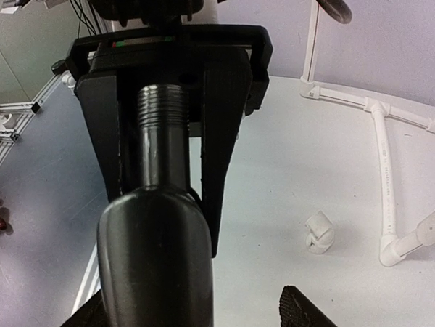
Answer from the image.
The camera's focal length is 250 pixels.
Question: Depth reading at the small white fitting near (320, 233)?
[a] 46.4cm [b] 30.8cm
Answer: [b] 30.8cm

Question: Which direction and how far sideways to align the fingertips with the small white fitting near (320, 233)?
[a] right 16.6cm [b] left 16.6cm
Answer: [a] right 16.6cm

